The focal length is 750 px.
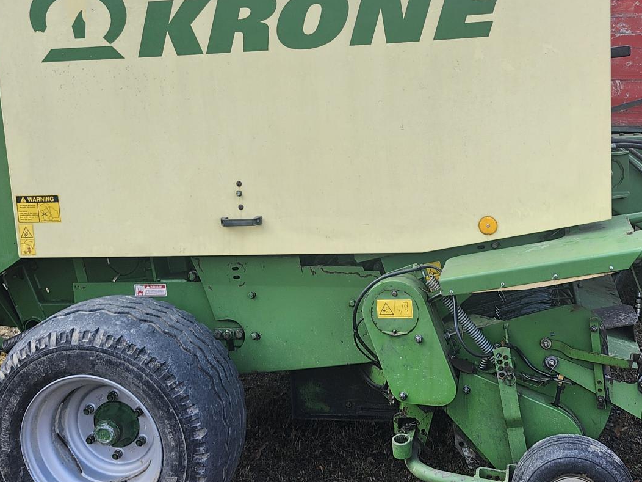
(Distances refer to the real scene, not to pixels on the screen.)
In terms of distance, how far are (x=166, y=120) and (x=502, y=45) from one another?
130 cm

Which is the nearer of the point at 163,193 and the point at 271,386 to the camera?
the point at 163,193

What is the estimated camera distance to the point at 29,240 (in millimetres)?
3138

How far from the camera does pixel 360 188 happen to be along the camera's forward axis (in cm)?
285

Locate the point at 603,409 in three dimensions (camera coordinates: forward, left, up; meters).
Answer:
(2.92, -1.10, -0.65)

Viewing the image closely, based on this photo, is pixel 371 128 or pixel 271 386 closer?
pixel 371 128

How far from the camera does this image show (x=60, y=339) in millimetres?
2876

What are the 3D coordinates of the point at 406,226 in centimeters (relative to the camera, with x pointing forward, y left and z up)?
(286, -33, 6)

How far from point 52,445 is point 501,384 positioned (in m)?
1.81

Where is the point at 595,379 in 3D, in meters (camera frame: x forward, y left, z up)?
(2.88, -1.06, -0.53)

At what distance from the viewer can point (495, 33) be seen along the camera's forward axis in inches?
103

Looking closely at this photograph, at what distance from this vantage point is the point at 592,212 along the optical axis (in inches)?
108

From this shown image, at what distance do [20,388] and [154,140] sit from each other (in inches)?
41.9

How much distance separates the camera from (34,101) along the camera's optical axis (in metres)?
2.99

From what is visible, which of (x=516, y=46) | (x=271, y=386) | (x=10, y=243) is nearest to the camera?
(x=516, y=46)

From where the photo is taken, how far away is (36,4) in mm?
2906

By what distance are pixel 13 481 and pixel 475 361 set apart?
1.86m

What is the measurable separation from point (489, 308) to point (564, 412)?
514mm

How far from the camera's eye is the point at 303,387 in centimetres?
355

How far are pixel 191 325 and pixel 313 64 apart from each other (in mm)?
1121

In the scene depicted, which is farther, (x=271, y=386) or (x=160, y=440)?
(x=271, y=386)

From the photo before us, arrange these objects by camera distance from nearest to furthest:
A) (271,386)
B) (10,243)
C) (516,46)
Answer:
(516,46)
(10,243)
(271,386)

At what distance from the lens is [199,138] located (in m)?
2.90
